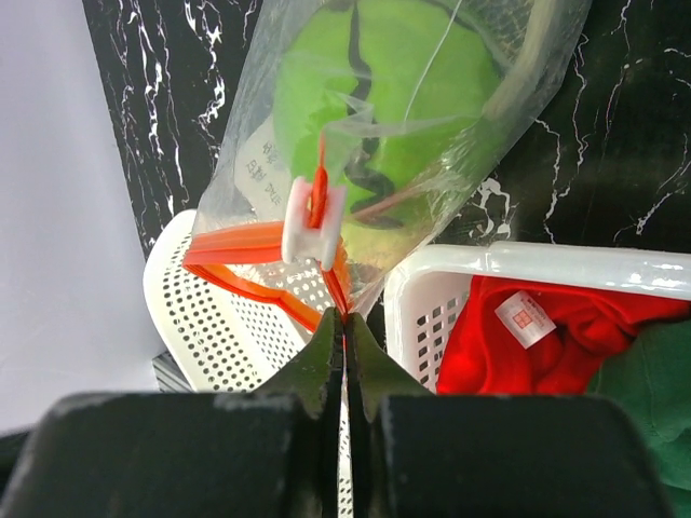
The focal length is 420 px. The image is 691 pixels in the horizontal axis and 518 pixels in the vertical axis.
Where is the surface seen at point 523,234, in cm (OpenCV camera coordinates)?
(11.7, -2.0, 28.5)

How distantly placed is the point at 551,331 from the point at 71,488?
0.244 meters

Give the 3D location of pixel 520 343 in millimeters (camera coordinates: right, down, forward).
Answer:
(87, 41, 215)

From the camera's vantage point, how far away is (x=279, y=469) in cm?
3.3

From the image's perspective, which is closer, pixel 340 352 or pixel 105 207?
pixel 340 352

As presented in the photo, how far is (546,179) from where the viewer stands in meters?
0.264

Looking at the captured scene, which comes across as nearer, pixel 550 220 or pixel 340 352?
pixel 340 352

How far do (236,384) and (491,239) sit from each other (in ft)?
1.218

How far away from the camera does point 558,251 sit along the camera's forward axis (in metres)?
0.172

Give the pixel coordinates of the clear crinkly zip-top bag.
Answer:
[254,130]

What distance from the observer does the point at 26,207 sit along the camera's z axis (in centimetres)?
56.9

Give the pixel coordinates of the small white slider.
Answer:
[314, 221]

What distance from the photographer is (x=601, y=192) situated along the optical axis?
0.247 m

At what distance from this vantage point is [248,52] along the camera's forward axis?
0.373 metres

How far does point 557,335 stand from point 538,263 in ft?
0.269

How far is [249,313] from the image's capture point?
1.709 ft

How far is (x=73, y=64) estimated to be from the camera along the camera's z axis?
0.564 metres

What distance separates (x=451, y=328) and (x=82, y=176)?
23.48 inches
